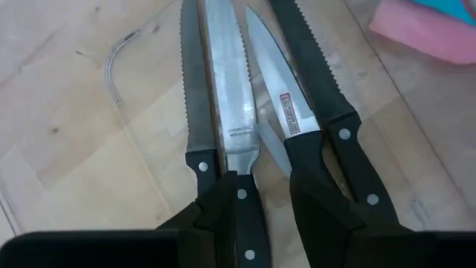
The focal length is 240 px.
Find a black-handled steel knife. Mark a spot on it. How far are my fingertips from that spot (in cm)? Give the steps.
Where the fingertips would meet: pixel (262, 178), depth: about 11.0 cm
Black-handled steel knife: pixel (336, 115), depth: about 13.5 cm
Ahead = object depth - fingertip depth = 13.5 - 11.0 = 2.5 cm
Right of the fingertips: about 4.4 cm
Down from the fingertips: about -3.1 cm
Total distance = sqrt(ahead^2 + right^2 + down^2) = sqrt(2.5^2 + 4.4^2 + (-3.1)^2) = 5.9 cm
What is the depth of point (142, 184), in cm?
16.8
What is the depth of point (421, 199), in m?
0.139
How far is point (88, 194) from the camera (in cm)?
17.5
